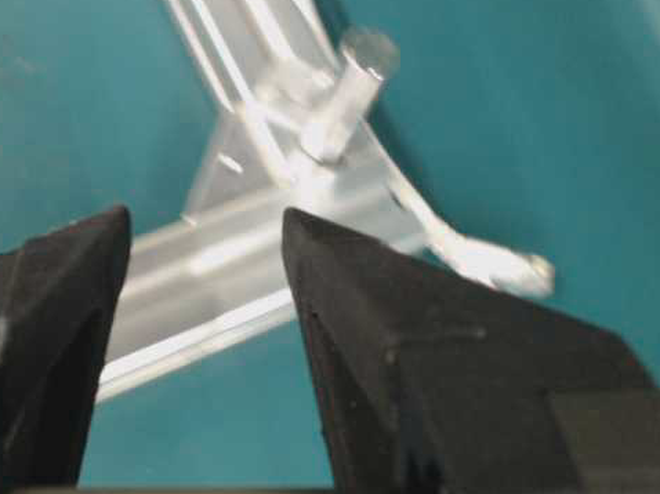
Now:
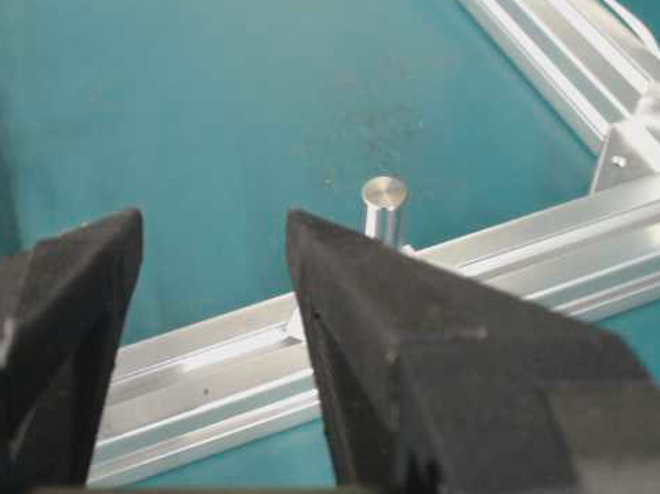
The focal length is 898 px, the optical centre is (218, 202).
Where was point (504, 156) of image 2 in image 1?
[121, 119]
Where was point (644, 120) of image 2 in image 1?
[262, 109]
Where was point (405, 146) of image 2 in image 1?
[2, 102]
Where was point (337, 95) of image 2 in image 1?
out of view
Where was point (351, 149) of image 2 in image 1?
out of view
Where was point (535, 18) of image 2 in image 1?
out of view
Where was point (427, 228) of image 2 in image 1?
[12, 226]
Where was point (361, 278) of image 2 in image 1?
on the gripper
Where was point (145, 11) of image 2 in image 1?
out of view
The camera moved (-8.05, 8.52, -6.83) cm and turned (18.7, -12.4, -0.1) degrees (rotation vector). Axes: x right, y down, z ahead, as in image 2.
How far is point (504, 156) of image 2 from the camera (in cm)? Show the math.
In image 1: (121, 119)
Lens distortion: small
Corrected for the turn = (121, 119) rotated by (-18.7, 12.4, 0.1) degrees = (318, 417)
Disparity in y = 417 - 156 = 261 px
Pixels from centre = 417 - 202 = 215 px
Depth = (focal length · move down - pixels from centre · move ahead) / disparity = (898 · 8.52 - 215 · (-6.83)) / 261 = (7650.96 - (-1468.45)) / 261 = 9119.41 / 261 = 34.9 cm
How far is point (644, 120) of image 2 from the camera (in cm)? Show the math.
In image 1: (262, 109)
Lens distortion: small
Corrected for the turn = (262, 109) rotated by (-18.7, 12.4, 0.1) degrees = (467, 409)
Disparity in y = 409 - 120 = 289 px
Pixels from centre = 409 - 202 = 207 px
Depth = (focal length · move down - pixels from centre · move ahead) / disparity = (898 · 8.52 - 207 · (-6.83)) / 289 = (7650.96 - (-1413.81)) / 289 = 9064.77 / 289 = 31.4 cm
